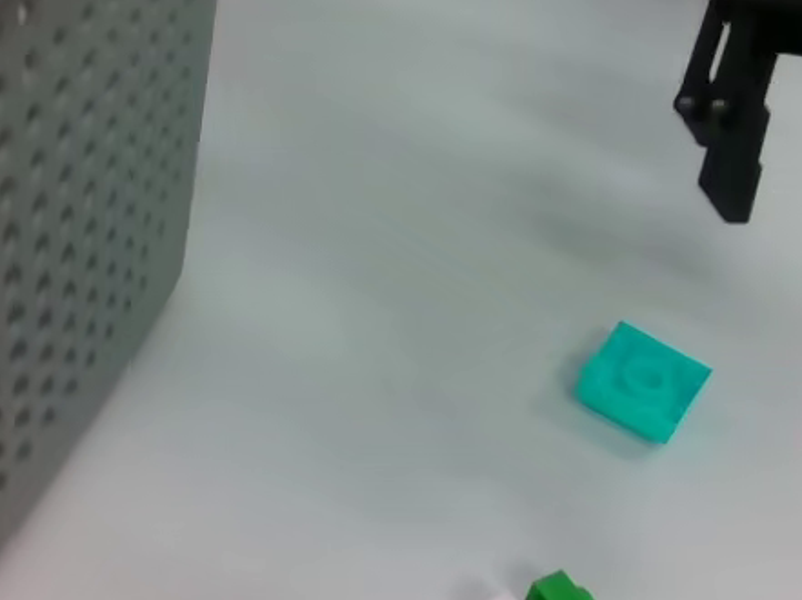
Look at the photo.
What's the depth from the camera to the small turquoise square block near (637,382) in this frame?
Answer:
about 32.9 centimetres
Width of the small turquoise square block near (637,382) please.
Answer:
about 3.0 centimetres
